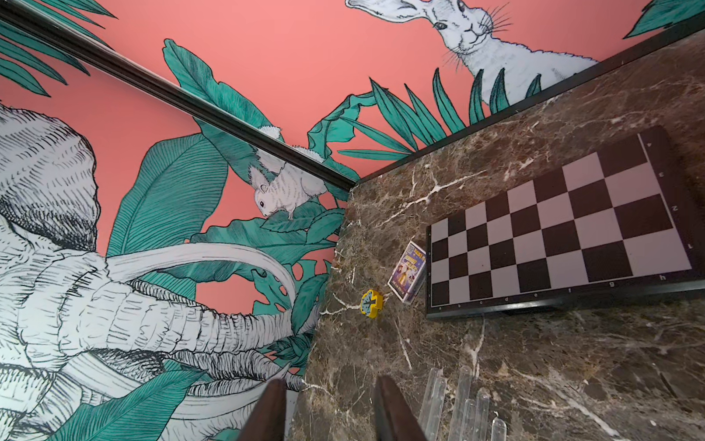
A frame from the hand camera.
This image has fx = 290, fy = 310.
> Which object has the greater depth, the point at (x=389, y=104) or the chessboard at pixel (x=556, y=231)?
the point at (x=389, y=104)
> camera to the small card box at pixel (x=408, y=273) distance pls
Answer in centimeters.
52.6 cm
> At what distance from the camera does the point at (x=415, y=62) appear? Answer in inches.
19.3 in
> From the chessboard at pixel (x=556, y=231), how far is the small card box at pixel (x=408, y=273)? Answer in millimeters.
236 mm
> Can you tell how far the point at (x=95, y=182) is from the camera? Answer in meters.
0.599 m
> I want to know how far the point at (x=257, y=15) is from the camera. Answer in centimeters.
47.8 cm
